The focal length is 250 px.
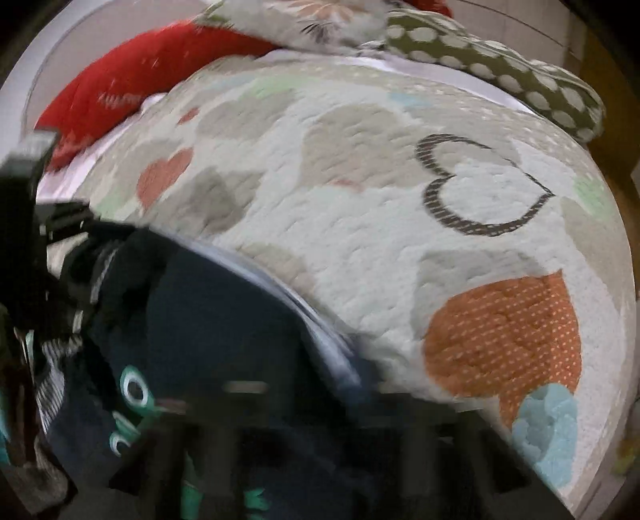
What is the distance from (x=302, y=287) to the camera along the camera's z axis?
139 mm

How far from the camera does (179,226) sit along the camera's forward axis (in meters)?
0.177

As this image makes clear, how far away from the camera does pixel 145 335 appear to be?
12.5cm

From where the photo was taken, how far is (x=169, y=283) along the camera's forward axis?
0.125 m

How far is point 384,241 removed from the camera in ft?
0.464

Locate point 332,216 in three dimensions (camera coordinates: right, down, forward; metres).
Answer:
(0.011, -0.038, 0.155)

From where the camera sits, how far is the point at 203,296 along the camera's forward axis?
118 mm

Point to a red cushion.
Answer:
[140, 76]

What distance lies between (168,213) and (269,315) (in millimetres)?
154

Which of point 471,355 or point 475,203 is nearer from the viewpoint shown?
point 471,355

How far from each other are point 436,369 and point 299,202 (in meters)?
0.134

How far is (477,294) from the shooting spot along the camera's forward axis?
116 mm

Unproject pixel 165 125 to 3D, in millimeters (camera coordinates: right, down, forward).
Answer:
(-239, -239, 282)

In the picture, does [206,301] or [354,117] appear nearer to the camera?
[206,301]

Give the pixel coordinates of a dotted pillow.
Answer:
[500, 68]

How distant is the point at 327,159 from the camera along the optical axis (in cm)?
17.8

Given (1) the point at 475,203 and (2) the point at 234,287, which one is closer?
(2) the point at 234,287

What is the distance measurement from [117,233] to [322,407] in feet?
0.657

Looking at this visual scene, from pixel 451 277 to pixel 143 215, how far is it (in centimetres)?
26.5
